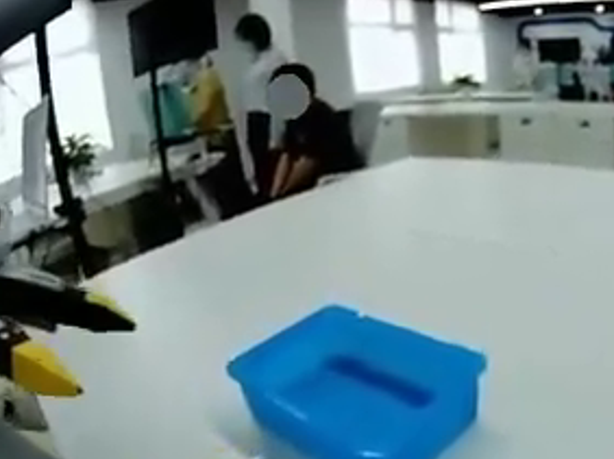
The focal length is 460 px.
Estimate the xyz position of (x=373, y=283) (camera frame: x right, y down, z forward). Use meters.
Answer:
(0.082, 0.068, 0.568)

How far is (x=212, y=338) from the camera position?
50.7cm

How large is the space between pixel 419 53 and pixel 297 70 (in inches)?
139.90

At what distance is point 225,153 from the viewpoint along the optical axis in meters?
2.577

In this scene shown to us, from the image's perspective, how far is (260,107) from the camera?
8.628 feet

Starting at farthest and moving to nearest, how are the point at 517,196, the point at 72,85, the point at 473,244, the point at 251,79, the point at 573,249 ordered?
the point at 72,85 → the point at 251,79 → the point at 517,196 → the point at 473,244 → the point at 573,249

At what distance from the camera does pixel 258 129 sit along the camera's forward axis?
269.8 cm

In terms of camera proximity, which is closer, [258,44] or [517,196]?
[517,196]

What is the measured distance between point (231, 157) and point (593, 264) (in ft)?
7.689

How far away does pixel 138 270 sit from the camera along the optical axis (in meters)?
0.784

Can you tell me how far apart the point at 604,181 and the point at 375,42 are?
4.666 metres

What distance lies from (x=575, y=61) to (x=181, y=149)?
424.0 centimetres

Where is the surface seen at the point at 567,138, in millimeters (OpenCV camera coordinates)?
(1438, -545, 2274)

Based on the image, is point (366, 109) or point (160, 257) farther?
point (366, 109)

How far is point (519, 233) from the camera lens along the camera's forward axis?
0.634 m

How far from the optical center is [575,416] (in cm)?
27.6

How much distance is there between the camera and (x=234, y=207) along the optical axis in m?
2.590

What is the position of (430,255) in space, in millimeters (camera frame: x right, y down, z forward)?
(168, 36, 617)

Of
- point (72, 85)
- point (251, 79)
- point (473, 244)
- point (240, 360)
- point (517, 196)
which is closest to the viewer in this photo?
point (240, 360)

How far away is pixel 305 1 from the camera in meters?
3.864

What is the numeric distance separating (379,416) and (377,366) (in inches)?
2.26

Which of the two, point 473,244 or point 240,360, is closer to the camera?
point 240,360

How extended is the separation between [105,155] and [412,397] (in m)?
4.142
